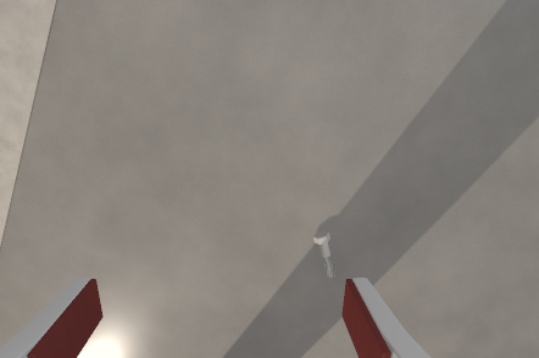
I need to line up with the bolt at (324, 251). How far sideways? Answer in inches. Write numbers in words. Right two inches.
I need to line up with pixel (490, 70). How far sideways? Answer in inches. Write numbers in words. Right six inches.
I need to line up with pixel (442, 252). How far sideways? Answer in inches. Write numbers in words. Right five inches.
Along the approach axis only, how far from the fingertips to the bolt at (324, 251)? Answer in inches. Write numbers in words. Four inches.
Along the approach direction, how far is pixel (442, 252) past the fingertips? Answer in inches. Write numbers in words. Four inches.
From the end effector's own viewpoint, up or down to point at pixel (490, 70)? Up.
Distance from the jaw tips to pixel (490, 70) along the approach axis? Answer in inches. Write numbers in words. Four inches.
